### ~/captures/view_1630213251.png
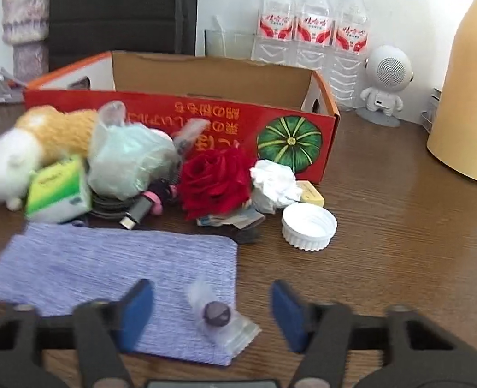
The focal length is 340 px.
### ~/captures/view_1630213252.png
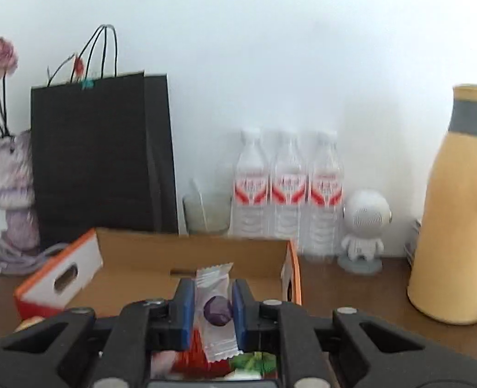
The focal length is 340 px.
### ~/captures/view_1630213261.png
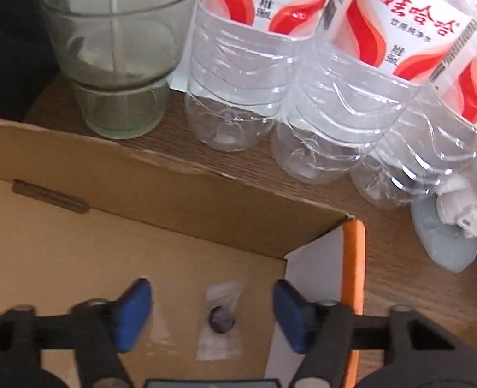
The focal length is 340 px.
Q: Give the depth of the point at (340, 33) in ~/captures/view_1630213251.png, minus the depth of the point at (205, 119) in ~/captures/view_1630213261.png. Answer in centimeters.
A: 28.4
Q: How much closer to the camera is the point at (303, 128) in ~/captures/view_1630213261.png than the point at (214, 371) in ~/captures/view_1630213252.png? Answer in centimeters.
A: 11.8
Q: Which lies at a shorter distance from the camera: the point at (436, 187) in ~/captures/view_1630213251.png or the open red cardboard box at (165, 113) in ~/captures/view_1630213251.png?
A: open red cardboard box at (165, 113) in ~/captures/view_1630213251.png
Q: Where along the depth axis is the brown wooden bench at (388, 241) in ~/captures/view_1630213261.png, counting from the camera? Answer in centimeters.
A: 23.0
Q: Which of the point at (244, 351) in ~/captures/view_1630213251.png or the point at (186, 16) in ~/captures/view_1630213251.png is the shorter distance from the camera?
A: point at (244, 351) in ~/captures/view_1630213251.png
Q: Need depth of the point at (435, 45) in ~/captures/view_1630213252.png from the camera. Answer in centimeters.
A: 49.8
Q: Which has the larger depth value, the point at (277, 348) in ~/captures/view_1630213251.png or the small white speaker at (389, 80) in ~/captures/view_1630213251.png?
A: small white speaker at (389, 80) in ~/captures/view_1630213251.png
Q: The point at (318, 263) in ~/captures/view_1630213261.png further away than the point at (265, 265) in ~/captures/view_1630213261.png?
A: No.
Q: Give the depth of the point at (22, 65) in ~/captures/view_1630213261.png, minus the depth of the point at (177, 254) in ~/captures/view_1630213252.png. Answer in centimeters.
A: -34.6
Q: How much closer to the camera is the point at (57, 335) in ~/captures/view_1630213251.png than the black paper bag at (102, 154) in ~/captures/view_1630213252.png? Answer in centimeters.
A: 44.9
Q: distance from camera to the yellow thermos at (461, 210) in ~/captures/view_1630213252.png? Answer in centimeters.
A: 36.6
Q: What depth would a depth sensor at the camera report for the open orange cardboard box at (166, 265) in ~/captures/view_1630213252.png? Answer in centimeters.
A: 53.9
